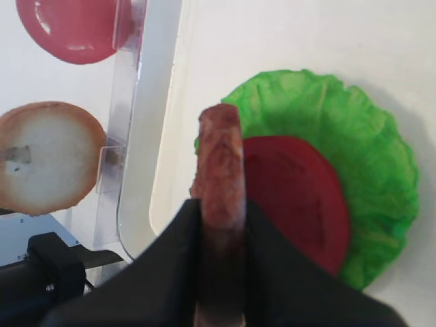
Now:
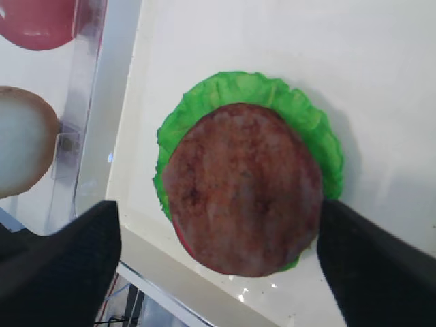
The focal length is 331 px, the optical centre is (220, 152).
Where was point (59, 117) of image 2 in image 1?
[105, 130]
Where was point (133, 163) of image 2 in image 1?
[175, 177]
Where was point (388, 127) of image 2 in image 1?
out of view
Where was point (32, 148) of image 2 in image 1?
[79, 162]
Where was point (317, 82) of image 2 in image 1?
[381, 78]
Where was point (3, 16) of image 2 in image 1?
[48, 32]
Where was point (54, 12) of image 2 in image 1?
[96, 25]
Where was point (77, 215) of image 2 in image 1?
[121, 230]
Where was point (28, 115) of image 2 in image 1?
[75, 129]
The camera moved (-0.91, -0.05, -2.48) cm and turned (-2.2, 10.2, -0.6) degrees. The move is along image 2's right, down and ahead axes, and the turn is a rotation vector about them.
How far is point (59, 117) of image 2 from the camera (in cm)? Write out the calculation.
Match in image 1: (105, 130)
Lens distortion: small
Corrected for the turn = (105, 130) rotated by (2.2, -10.2, 0.6) degrees = (34, 113)
Disparity in x = 34 - 59 = -25 px
Pixels from centre = 34 - 220 = -186 px
Depth = (focal length * move right - pixels from centre * move ahead) / disparity = (331 * (-0.91) - (-186) * (-2.48)) / (-25) = (-301.21 - 461.28) / (-25) = -762.49 / (-25) = 30.5 cm
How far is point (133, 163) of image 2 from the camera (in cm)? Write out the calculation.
Match in image 1: (175, 177)
Lens distortion: small
Corrected for the turn = (175, 177) rotated by (2.2, -10.2, 0.6) degrees = (113, 164)
Disparity in x = 113 - 133 = -20 px
Pixels from centre = 113 - 220 = -107 px
Depth = (focal length * move right - pixels from centre * move ahead) / disparity = (331 * (-0.91) - (-107) * (-2.48)) / (-20) = (-301.21 - 265.36) / (-20) = -566.57 / (-20) = 28.3 cm
